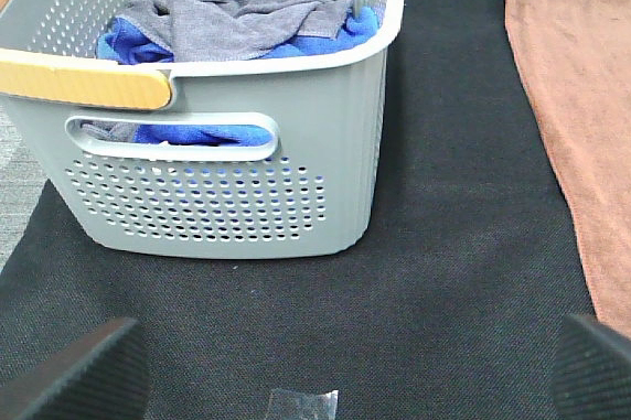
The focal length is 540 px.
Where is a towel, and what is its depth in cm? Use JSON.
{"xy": [216, 15], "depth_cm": 52.8}
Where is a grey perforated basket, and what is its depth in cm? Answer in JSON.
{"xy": [292, 197], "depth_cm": 36.5}
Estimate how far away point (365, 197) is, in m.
0.403
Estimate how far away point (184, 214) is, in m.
0.378
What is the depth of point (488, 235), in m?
0.445
